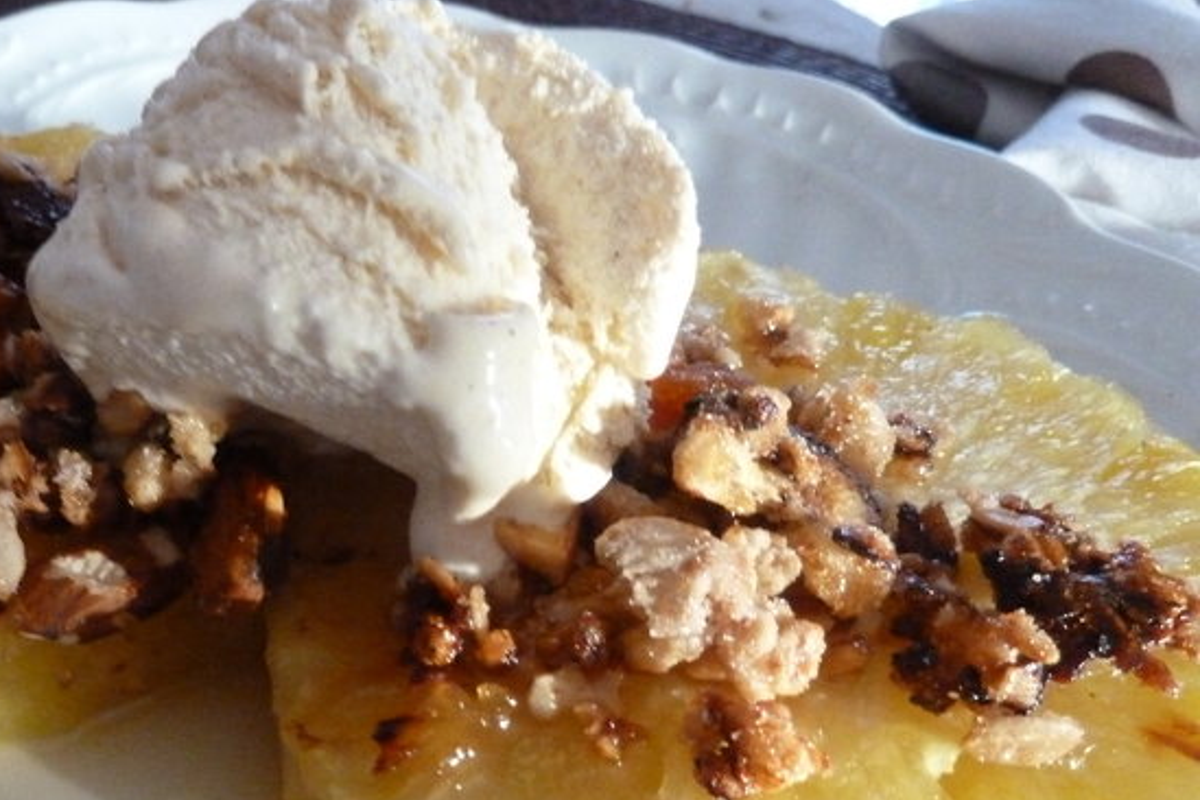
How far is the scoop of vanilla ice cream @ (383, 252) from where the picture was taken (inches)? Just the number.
8.9

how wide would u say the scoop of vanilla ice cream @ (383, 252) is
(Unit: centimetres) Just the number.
6.0

